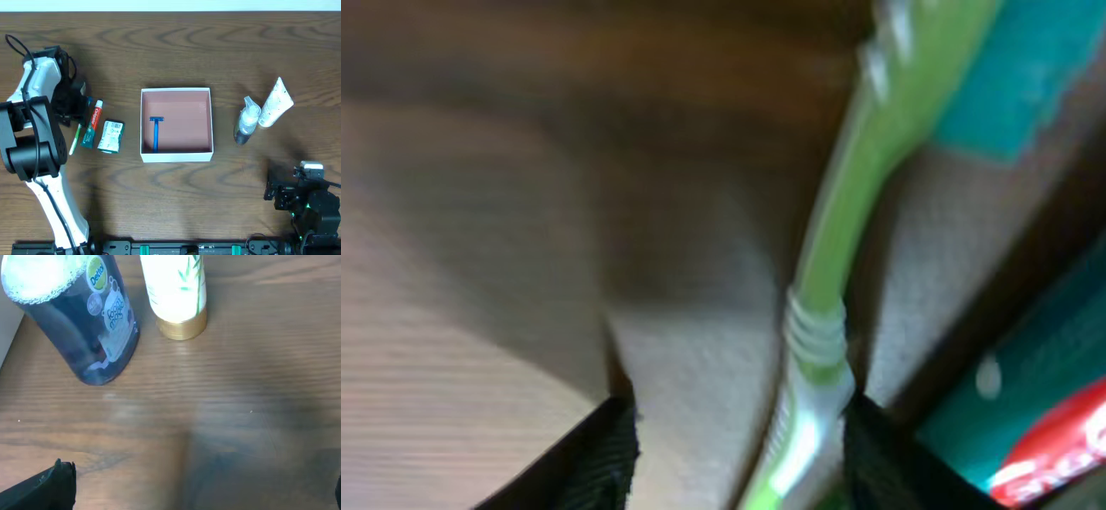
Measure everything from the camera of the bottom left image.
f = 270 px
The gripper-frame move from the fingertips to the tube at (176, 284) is 2.1 centimeters left, 6.1 centimeters up and 13.5 centimeters forward.
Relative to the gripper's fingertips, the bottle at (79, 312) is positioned 7.9 centimeters left, 4.6 centimeters up and 9.9 centimeters forward.
